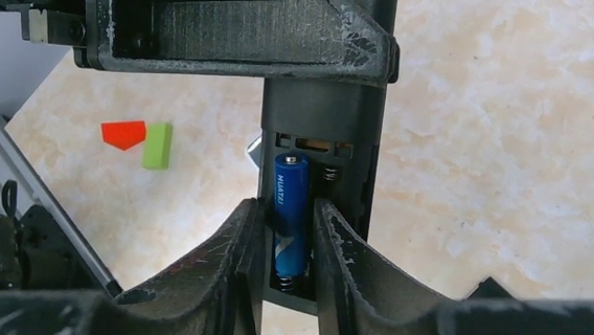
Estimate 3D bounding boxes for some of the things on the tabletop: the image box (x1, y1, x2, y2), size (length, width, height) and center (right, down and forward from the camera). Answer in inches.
1. red block: [101, 121, 146, 151]; [1.4, 0.9, 1.3]; [-7.6, -1.5, 20.1] in

